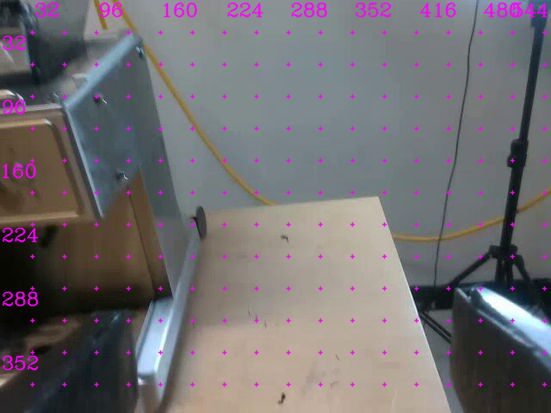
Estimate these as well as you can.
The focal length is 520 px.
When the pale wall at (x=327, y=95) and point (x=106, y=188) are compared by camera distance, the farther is the pale wall at (x=327, y=95).
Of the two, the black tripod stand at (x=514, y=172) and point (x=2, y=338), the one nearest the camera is point (x=2, y=338).
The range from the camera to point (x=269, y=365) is 57.7 centimetres.
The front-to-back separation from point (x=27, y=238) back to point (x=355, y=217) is 26.1 centimetres.
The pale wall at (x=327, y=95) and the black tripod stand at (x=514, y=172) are 43.4 centimetres apart.
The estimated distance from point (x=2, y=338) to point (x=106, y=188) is 24.8 centimetres.
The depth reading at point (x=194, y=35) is 113.2 centimetres.
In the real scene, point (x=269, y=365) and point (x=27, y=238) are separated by 29.3 centimetres, point to point.
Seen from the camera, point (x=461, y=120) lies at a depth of 125.3 centimetres.
